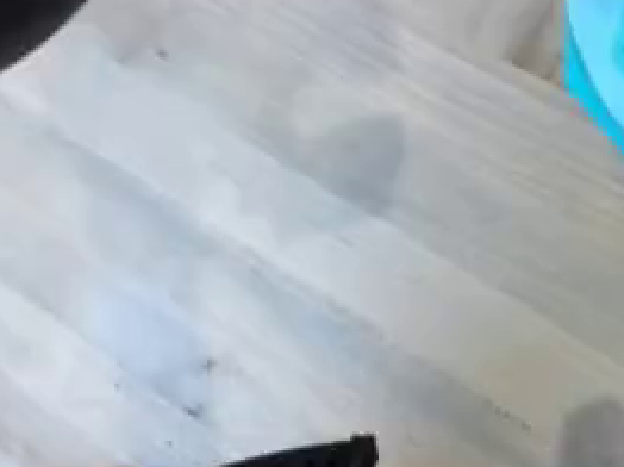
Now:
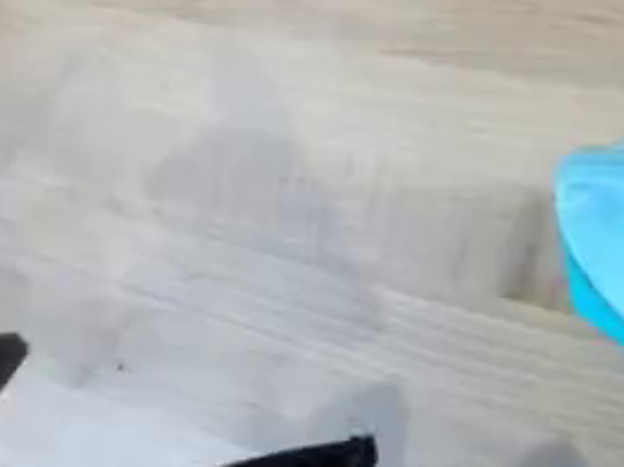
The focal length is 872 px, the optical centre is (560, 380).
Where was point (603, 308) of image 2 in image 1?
[588, 87]
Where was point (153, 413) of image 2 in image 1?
[185, 103]
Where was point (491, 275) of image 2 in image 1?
[504, 38]
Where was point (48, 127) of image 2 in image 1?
out of view
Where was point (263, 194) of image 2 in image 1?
out of view
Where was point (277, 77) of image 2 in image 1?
out of view
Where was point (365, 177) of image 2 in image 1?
out of view
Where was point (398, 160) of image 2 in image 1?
out of view
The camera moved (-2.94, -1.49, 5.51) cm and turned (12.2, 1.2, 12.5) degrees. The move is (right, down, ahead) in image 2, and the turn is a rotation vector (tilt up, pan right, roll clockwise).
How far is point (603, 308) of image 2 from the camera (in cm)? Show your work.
Same point in image 1: (588, 87)
Lens distortion: small
Without the rotation = (588, 87) rotated by (-12.2, -1.2, -12.5) degrees = (527, 284)
Shift in x = 527 − 603 = -76 px
Pixels from centre = 527 − 560 = -33 px
Depth = (focal length × move right − pixels from centre × move ahead) ÷ shift = (872 × (-2.94) − (-33) × 5.51) ÷ (-76) = (-2563.68 − (-181.83)) ÷ (-76) = -2381.85 ÷ (-76) = 31.3 cm
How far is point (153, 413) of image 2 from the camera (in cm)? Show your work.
Same point in image 1: (185, 103)
Lens distortion: small
Without the rotation = (185, 103) rotated by (-12.2, -1.2, -12.5) degrees = (146, 380)
Shift in y = 380 − 413 = -33 px
Pixels from centre = 380 − 380 = 0 px
Depth = (focal length × move down − pixels from centre × move ahead) ÷ shift = (872 × (-1.49) − 0 × 5.51) ÷ (-33) = (-1299.28 − 0) ÷ (-33) = -1299.28 ÷ (-33) = 39.4 cm
